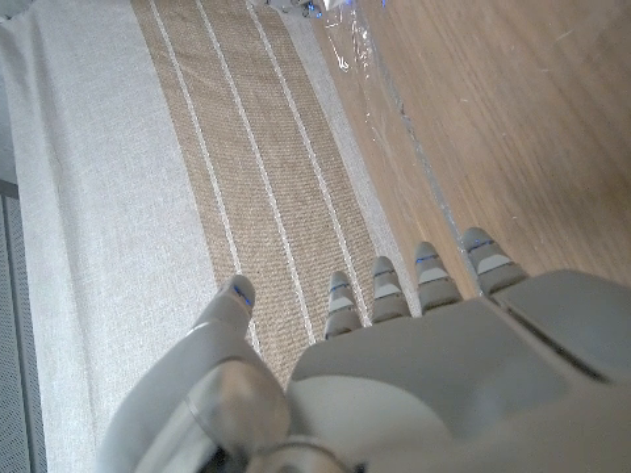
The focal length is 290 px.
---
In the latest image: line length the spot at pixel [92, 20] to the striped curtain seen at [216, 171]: 56.2 cm
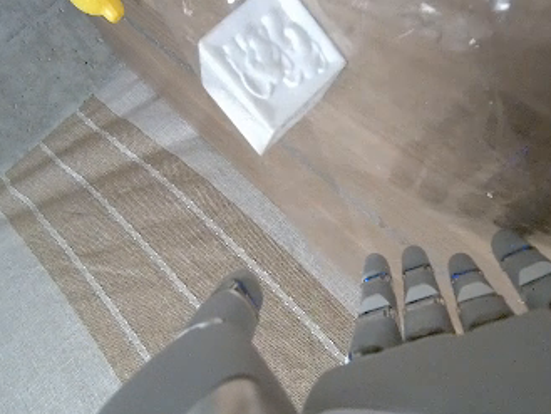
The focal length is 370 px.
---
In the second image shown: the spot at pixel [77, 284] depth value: 68.7 cm
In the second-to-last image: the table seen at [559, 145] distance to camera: 15.1 cm
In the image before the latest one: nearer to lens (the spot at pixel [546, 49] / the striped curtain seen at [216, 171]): the spot at pixel [546, 49]
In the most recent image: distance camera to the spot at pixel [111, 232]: 72.4 cm
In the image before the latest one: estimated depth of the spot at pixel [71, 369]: 54.9 cm
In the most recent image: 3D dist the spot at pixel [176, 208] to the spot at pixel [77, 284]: 21.1 cm
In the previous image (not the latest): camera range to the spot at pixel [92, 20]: 75.0 cm
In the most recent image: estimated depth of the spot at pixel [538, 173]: 13.8 cm
